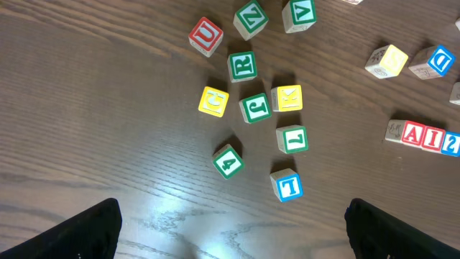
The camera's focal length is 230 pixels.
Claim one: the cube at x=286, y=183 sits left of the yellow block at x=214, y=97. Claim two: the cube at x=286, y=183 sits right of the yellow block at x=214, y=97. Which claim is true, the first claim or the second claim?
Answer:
the second claim
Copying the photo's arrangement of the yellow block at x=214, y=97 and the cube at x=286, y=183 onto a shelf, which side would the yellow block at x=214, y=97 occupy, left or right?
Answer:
left
